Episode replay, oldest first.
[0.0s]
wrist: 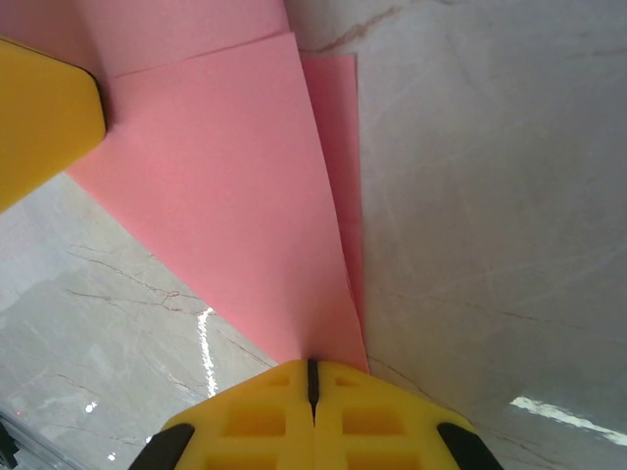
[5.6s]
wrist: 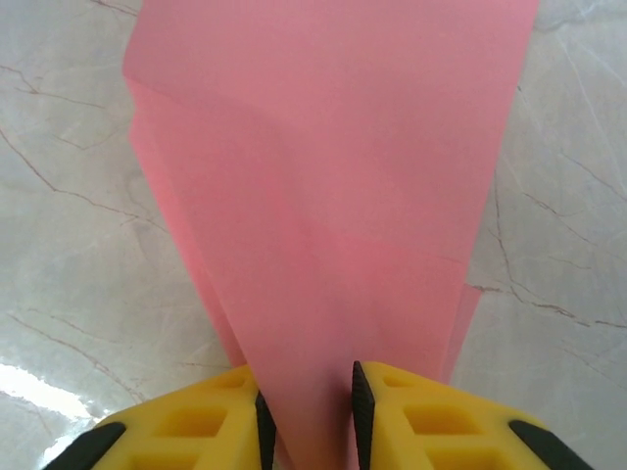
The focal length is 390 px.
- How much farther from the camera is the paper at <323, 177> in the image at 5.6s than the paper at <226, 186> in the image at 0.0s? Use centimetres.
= 2.1
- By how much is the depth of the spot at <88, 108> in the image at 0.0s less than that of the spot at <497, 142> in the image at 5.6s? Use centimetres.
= 3.0
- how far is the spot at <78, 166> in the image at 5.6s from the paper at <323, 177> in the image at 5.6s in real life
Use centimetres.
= 6.2
